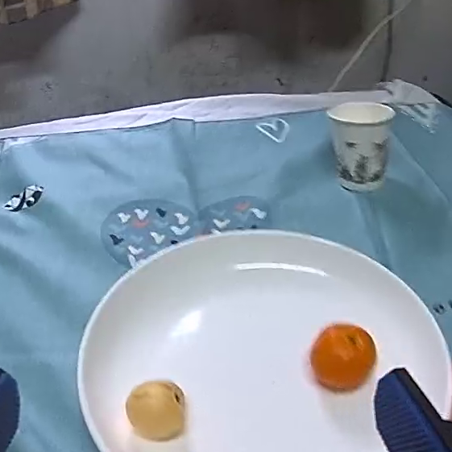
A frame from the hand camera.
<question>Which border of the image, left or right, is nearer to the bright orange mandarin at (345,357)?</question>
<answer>Right</answer>
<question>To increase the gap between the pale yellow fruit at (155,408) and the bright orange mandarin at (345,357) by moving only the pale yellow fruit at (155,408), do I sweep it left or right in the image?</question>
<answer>Left</answer>
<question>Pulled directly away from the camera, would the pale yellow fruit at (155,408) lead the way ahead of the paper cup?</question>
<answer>No</answer>
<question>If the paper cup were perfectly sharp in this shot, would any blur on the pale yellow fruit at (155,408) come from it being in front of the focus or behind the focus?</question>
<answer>In front of the focus</answer>
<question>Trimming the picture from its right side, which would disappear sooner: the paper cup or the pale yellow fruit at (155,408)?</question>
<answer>The paper cup</answer>
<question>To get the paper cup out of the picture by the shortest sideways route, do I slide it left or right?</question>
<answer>Right</answer>
